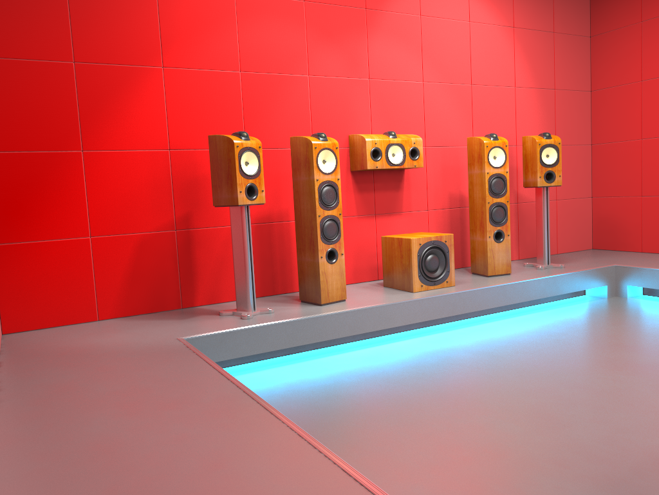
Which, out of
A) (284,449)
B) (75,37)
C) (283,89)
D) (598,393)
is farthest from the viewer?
(283,89)

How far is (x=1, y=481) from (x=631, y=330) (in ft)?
11.0

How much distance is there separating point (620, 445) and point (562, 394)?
20.0 inches

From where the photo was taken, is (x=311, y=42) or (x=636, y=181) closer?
(x=311, y=42)

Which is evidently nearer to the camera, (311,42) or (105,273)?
(105,273)

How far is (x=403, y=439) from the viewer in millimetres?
2140

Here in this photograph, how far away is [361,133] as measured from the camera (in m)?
4.20

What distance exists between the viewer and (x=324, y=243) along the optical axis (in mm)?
3471

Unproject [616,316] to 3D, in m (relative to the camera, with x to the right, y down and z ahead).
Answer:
(1.93, 0.47, 3.84)

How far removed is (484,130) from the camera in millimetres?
4785

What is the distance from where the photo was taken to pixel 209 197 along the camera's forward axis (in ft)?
12.1

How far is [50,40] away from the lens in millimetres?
3189

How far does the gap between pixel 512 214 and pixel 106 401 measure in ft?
12.9

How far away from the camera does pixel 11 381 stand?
229 cm

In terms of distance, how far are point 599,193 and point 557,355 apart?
9.58 ft

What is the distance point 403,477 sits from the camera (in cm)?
186

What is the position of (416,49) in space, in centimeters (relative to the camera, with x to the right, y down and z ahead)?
(67, -152, 440)

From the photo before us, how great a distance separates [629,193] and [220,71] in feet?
12.4

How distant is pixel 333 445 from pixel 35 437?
1002 mm

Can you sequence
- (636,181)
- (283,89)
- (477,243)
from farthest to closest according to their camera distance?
(636,181) → (477,243) → (283,89)

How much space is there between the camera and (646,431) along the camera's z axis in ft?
6.89

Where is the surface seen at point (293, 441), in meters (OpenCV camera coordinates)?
(-0.10, 0.54, 1.60)
